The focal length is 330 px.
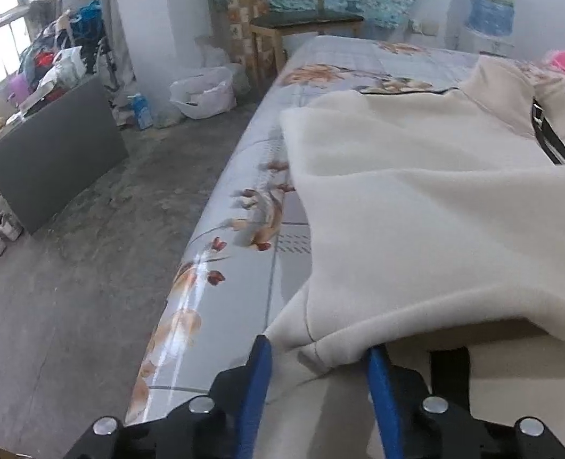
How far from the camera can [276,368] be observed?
119 mm

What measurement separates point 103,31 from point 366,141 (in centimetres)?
187.0

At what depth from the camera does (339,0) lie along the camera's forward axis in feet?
4.893

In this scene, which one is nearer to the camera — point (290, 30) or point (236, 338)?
point (236, 338)

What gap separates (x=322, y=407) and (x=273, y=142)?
198mm

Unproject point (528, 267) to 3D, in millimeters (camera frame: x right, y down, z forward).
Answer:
(103, 13, 109)

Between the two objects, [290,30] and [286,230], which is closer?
[286,230]

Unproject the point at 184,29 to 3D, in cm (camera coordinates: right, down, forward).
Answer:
(-50.6, -99.9, 135.6)

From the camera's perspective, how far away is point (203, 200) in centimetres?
100.7

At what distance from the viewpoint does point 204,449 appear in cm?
6.0

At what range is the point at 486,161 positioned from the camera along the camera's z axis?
0.200 m

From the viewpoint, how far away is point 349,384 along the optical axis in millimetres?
112

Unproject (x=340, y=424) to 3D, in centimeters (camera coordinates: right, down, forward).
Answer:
(2.0, 7.0, 10.2)

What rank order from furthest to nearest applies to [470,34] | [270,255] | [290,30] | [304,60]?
[470,34], [290,30], [304,60], [270,255]

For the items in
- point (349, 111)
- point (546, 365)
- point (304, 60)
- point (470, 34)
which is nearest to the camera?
point (546, 365)

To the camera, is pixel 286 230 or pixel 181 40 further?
pixel 181 40

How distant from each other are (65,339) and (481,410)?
930 mm

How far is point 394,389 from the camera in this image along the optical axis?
0.076 metres

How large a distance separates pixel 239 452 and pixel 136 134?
163.1 centimetres

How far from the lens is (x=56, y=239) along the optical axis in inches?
38.83

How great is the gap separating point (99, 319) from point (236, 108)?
3.613ft

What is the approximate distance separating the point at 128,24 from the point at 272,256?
1672mm

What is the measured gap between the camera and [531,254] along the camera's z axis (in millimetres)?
115
